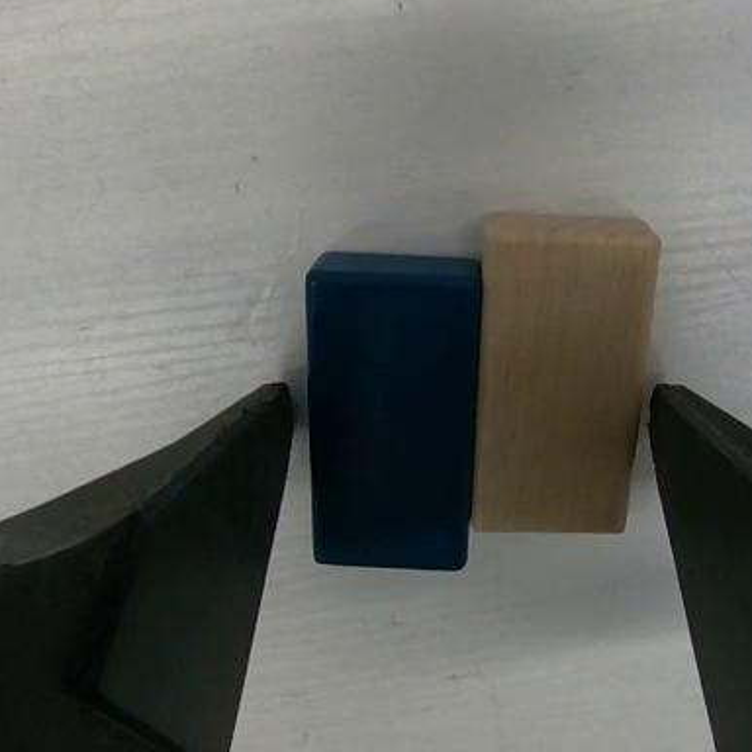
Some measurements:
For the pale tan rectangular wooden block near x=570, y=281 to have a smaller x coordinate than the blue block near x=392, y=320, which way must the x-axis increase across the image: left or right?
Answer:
Left
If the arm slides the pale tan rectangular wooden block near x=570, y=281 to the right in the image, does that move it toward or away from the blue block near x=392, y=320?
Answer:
Away from
